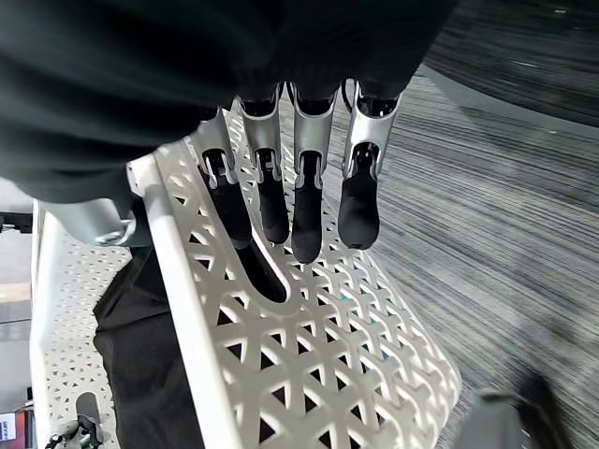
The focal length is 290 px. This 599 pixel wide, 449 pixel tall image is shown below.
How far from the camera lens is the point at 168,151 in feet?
0.36

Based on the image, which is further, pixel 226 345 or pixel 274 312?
pixel 274 312

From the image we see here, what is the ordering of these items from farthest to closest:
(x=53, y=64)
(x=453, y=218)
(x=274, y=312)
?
1. (x=453, y=218)
2. (x=274, y=312)
3. (x=53, y=64)

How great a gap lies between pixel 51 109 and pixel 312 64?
0.04 metres

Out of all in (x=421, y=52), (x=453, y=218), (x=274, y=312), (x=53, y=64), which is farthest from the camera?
(x=453, y=218)

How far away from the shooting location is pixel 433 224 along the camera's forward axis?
2.389 feet

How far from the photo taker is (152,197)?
0.293 feet

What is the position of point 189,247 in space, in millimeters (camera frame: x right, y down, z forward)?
(-26, 2, 80)

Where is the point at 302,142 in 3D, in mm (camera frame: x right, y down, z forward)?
(7, -39, 121)

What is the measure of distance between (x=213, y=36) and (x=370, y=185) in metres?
0.10

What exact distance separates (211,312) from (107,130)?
43 mm

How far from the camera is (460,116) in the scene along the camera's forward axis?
2.238 ft

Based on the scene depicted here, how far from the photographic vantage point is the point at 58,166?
51 millimetres

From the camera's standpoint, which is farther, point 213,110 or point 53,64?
point 213,110

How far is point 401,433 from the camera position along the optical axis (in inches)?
3.43

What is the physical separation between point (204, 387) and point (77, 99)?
5.5cm

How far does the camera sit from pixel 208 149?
10.6cm

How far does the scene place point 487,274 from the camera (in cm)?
62.6

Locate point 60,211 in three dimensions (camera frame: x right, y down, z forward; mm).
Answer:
(-54, -6, 70)

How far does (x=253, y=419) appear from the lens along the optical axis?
60mm

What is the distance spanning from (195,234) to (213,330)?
3.0 cm
